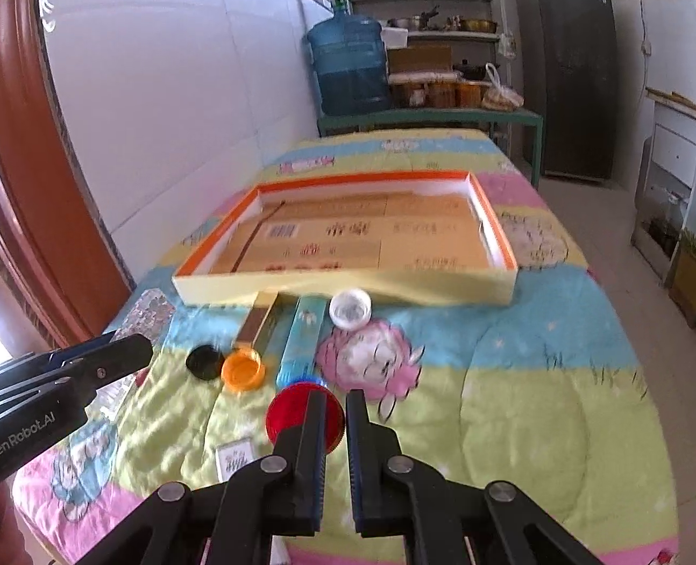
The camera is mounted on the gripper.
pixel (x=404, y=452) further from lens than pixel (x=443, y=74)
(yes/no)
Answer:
no
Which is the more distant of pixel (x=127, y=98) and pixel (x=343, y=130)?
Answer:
pixel (x=343, y=130)
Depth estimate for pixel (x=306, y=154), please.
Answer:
71.6 centimeters
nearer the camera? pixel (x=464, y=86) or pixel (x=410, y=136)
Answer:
pixel (x=410, y=136)
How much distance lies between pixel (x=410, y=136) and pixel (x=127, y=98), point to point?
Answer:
61.7 centimeters
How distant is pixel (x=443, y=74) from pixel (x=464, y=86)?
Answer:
8.9 centimeters
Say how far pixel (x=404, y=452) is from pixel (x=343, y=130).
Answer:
120.5 centimeters
